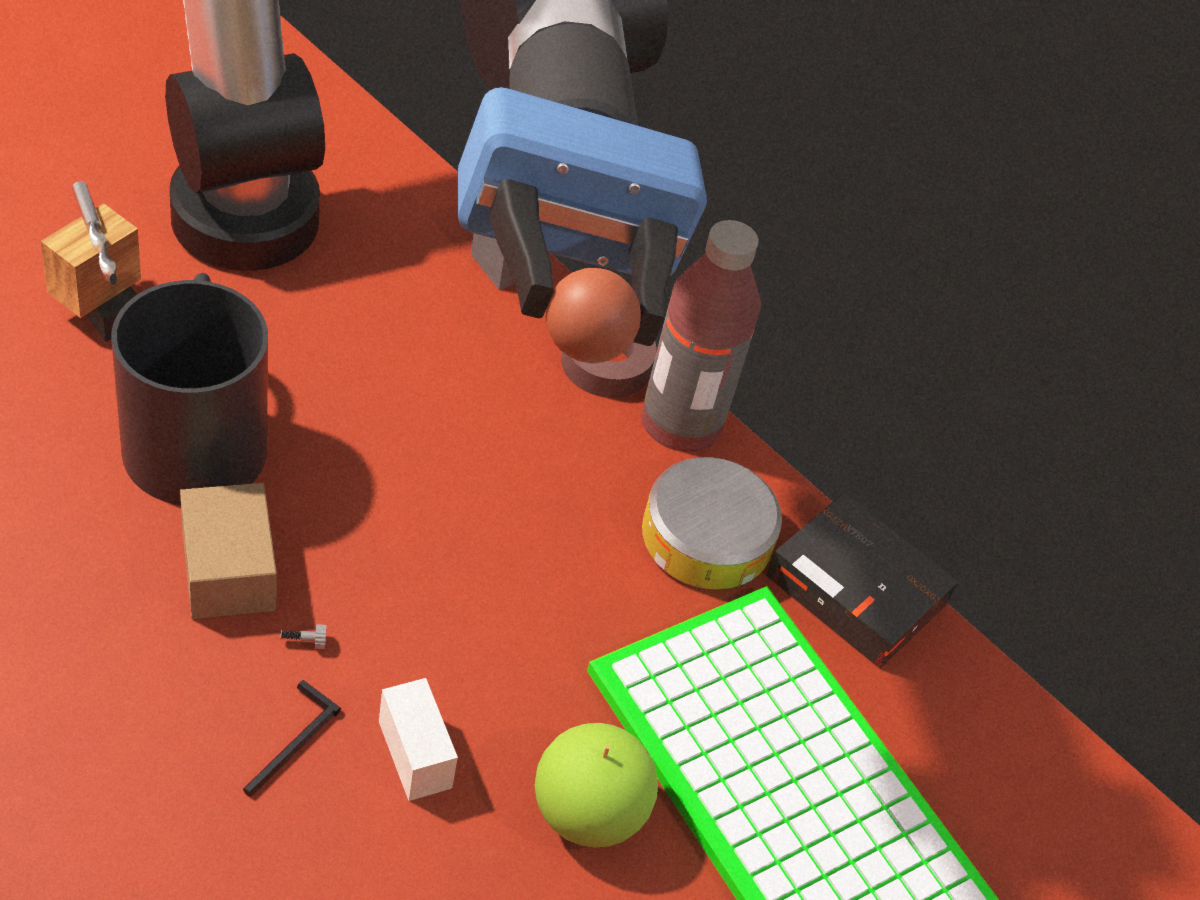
Input: I'm trying to figure out if the surface at <1055, 605> or the box near <861, 579> is closer to the camera. Which?
Output: the box near <861, 579>
Input: How far is the ball near <593, 315> from me, looking through this camera (cm)?
Output: 73.0 centimetres
Input: Which is farther out, the hex key near <299, 740> or the surface at <139, 224>?
Output: the surface at <139, 224>
Input: 90 centimetres: is the can near <711, 523> farther than that from the camera? True or false?
Output: true
Input: Estimate the camera's range to the surface at <627, 670>. In cm, please.
Output: 105.5 centimetres
Input: The surface at <891, 791> — depth (cm)?
Output: 102.9 centimetres
Input: How much distance separates the camera from the surface at <246, 419> (cm)?
Output: 106.8 centimetres
Input: Is the surface at <171, 345> less than 160 centimetres away from where the picture was taken? True or false?
Output: true
